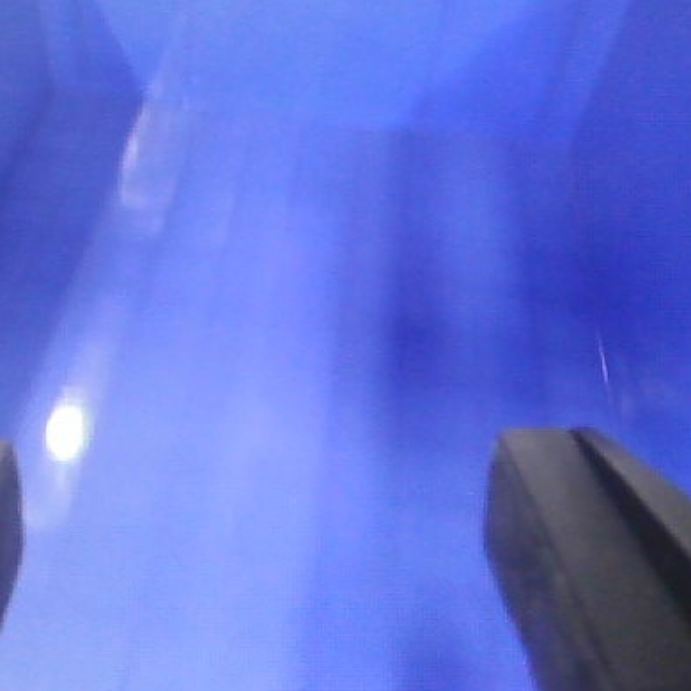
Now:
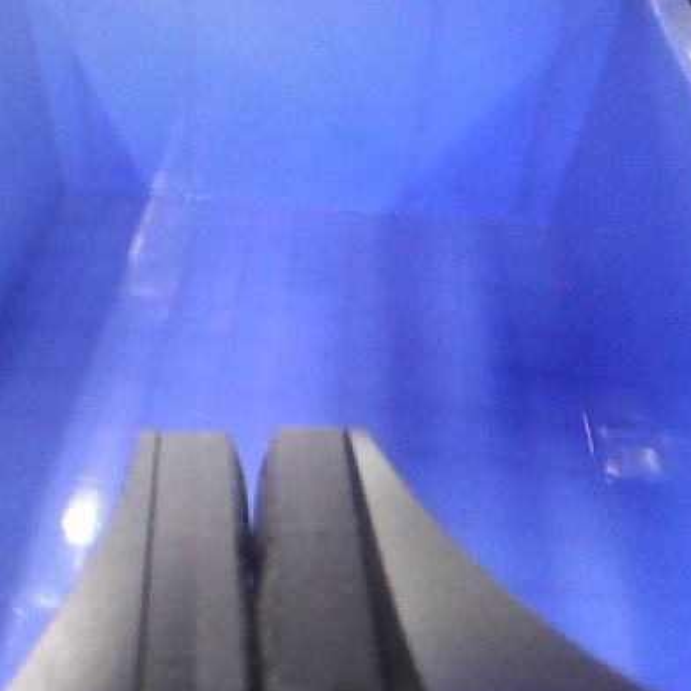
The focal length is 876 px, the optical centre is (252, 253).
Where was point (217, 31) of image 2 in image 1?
out of view
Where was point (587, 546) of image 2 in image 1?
hidden
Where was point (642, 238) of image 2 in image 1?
[679, 159]
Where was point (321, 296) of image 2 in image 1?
[325, 214]
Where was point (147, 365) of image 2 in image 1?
[138, 280]
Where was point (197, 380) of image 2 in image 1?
[190, 297]
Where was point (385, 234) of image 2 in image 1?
[395, 150]
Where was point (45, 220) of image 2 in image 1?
[31, 122]
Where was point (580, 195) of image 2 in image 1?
[608, 114]
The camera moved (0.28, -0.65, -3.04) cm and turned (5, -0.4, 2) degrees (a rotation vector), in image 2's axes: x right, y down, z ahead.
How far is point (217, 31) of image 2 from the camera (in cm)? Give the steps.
Match in image 1: out of view, so can't triangulate
Estimated depth: about 48.6 cm
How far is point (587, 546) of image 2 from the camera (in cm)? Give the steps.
Match in image 1: hidden, so can't triangulate
Estimated depth: about 37.5 cm
